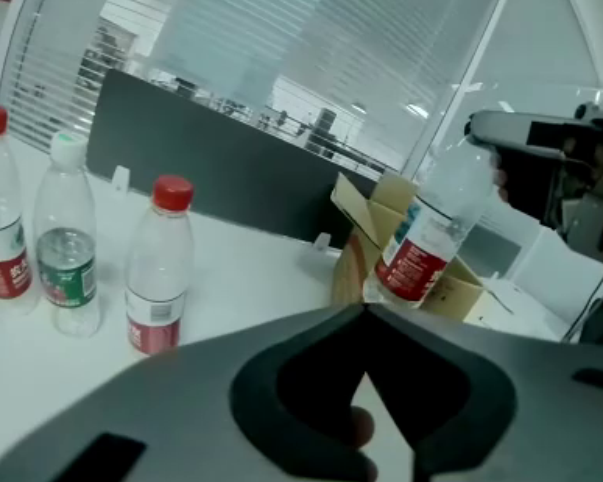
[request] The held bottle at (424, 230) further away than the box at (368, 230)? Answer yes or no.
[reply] no
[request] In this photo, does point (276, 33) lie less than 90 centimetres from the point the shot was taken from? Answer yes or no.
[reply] yes
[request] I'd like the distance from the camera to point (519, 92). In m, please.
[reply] It's about 0.562 metres away.
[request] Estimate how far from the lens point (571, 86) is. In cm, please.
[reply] I'd say 55.6 centimetres.
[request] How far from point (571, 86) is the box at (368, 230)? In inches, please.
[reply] It comes to 62.2 inches.
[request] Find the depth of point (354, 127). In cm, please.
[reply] It's roughly 59.4 centimetres from the lens.
